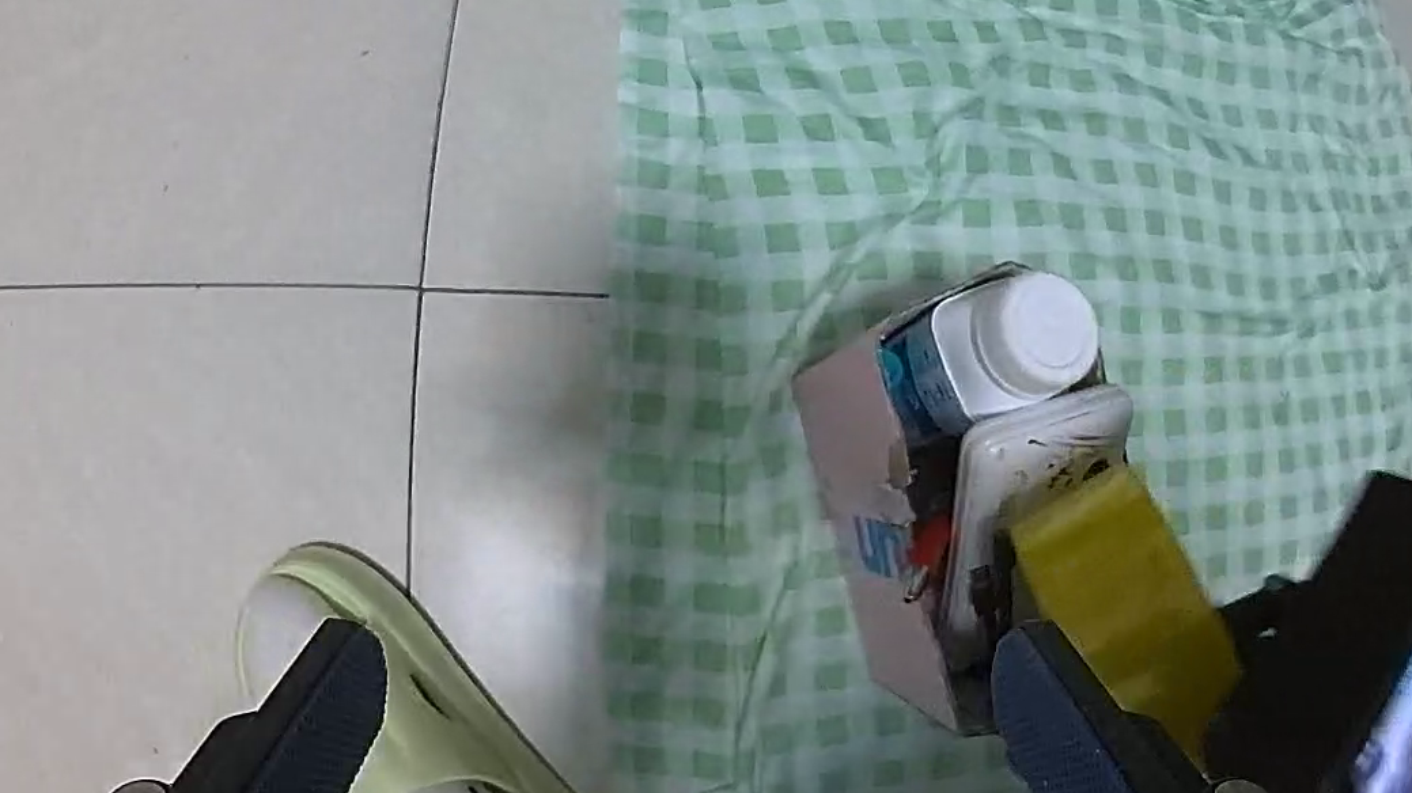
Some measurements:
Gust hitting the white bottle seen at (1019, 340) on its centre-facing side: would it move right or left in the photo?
right
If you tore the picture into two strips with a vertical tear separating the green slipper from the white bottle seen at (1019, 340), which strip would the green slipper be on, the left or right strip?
left
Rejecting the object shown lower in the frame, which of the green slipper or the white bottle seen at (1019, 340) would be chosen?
the white bottle
